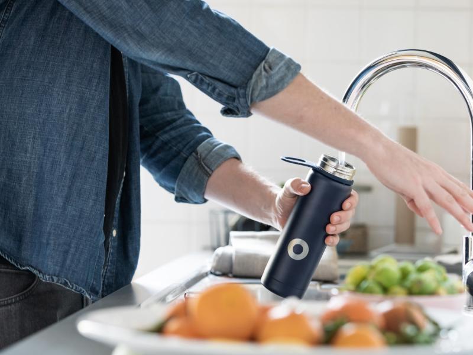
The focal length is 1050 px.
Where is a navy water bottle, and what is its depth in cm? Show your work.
Pixel: (308, 227)
Edges: (279, 295), (336, 159)
Size in the image = sqrt((336 - 279)**2 + (295 - 159)**2) = 147 px
Actual size ~ 23.9 cm
Depth = focal length * actual size / size in the image = 1050 * 23.9 / 147 = 170.7 cm
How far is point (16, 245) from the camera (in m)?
1.821
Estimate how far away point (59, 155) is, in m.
1.823
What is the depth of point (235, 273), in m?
2.334
